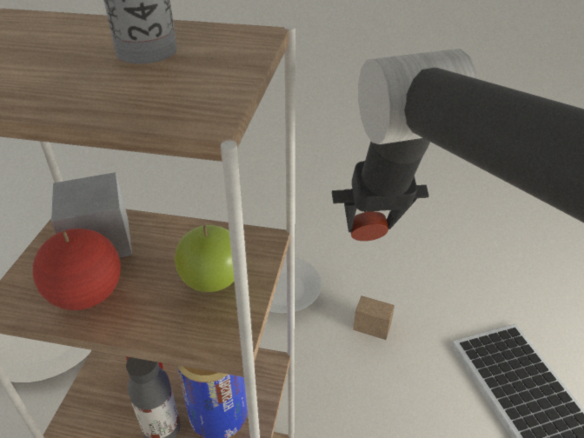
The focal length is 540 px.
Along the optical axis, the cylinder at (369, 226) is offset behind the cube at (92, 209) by 259 mm.
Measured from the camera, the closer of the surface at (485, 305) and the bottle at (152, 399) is the bottle at (152, 399).
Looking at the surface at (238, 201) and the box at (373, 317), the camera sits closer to the surface at (238, 201).
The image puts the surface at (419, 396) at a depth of 877 mm.
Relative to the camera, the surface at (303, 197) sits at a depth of 1274 mm.
